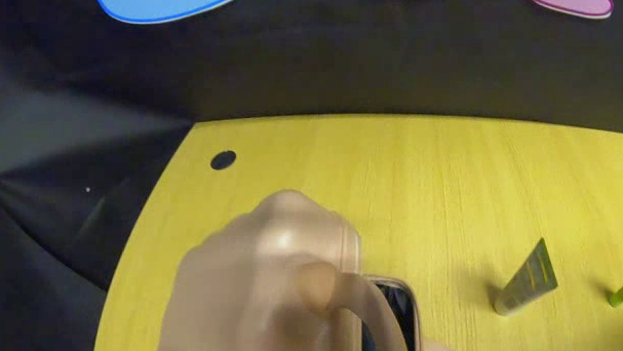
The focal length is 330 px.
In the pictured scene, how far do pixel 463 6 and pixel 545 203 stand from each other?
38.1 centimetres

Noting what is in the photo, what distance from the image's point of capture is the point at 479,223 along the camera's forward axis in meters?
0.422

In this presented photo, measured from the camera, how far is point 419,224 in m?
0.435

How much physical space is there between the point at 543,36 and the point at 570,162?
0.301 meters

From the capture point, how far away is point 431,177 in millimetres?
495

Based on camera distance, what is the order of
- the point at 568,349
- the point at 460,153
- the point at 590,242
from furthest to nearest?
the point at 460,153 > the point at 590,242 > the point at 568,349

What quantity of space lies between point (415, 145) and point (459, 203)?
0.156m

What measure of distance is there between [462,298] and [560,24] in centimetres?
47.1

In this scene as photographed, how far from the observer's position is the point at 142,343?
1.337 ft

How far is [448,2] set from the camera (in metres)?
0.381

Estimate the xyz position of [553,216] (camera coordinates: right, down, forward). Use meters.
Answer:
(0.382, 0.065, 0.415)

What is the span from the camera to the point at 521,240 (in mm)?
392

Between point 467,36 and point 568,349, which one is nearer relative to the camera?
point 568,349

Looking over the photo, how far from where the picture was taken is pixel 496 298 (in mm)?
338

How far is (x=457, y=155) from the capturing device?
0.525 m

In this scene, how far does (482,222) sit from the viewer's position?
1.387 feet

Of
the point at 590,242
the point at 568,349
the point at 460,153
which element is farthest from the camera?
the point at 460,153

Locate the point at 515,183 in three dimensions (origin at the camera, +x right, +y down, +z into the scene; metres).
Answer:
(0.335, 0.007, 0.468)

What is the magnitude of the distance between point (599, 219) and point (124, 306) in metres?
0.843

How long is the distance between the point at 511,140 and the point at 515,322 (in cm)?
40.0

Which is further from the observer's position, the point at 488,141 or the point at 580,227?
the point at 488,141

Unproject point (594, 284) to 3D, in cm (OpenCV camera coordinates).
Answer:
(40.7, 17.5, 32.1)

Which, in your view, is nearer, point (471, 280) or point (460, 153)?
point (471, 280)
